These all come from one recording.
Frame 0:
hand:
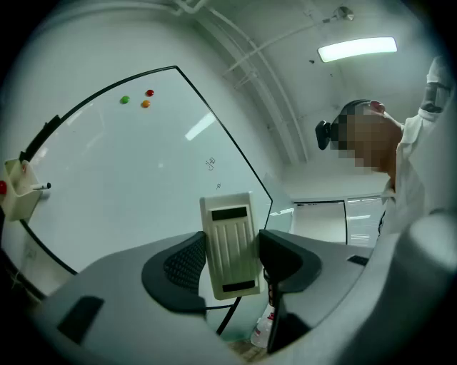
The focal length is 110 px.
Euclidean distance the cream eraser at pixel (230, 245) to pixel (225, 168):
47cm.
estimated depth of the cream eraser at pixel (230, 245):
9cm.
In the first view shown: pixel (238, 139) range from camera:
127cm.
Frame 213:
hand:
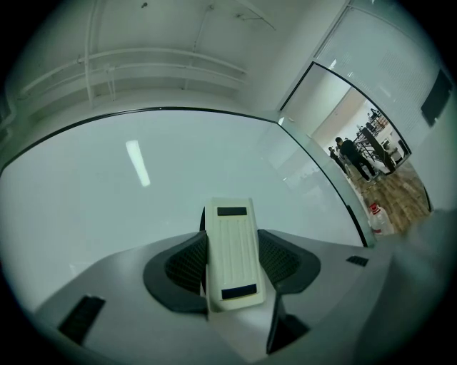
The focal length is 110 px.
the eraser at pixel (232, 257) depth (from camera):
9cm.
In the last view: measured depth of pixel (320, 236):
18cm.
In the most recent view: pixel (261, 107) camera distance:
155cm.
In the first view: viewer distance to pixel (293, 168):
225cm.
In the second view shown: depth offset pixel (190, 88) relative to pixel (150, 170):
131cm.
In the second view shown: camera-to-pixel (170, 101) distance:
103cm.
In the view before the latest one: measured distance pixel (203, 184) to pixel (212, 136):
24cm.
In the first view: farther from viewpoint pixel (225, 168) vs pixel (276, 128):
Pixel (276, 128).
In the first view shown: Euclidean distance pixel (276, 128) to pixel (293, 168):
97cm.
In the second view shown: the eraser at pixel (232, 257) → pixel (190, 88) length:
222cm.
